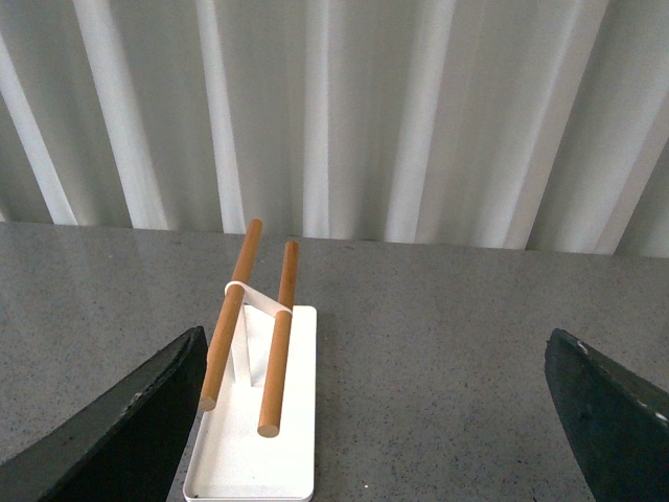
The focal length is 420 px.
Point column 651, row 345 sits 20.2 inches from the camera.
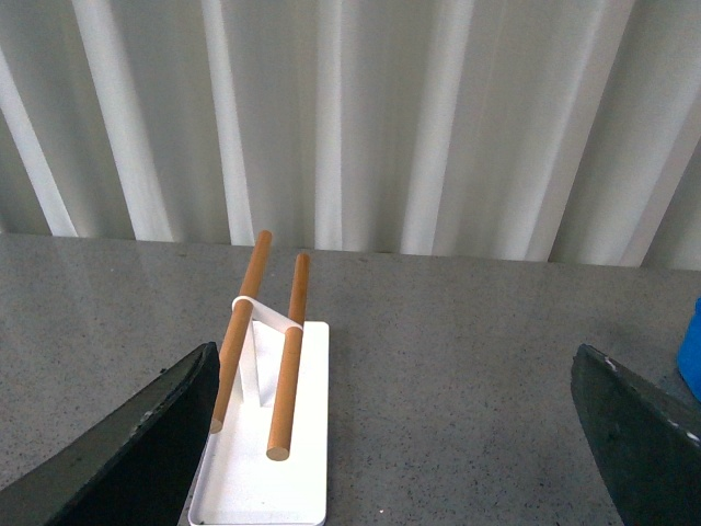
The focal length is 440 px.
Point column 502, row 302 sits 23.8 inches from the camera.
